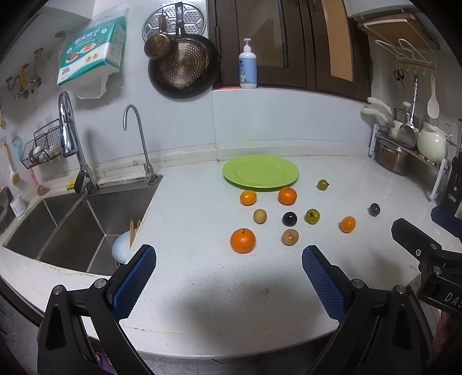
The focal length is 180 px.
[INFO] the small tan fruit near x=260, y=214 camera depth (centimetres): 32.3
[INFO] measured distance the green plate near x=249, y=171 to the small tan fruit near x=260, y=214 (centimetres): 22.1
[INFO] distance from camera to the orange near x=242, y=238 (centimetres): 26.1
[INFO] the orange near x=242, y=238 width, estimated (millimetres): 40
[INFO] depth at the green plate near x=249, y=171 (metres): 0.517
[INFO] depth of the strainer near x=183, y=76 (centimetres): 42.4
